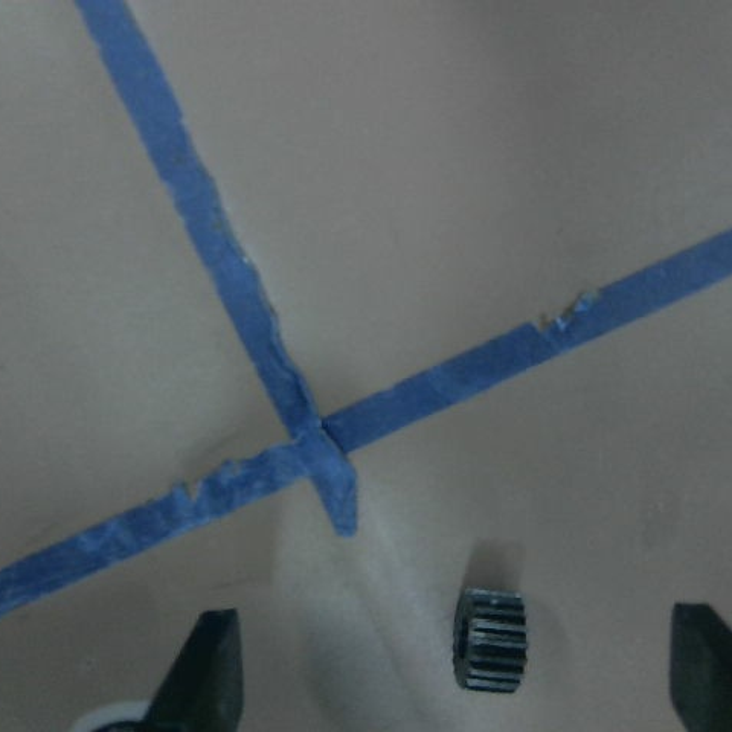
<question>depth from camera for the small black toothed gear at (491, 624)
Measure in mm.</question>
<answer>About 158mm.</answer>
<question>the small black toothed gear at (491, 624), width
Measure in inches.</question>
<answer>About 0.6in.</answer>
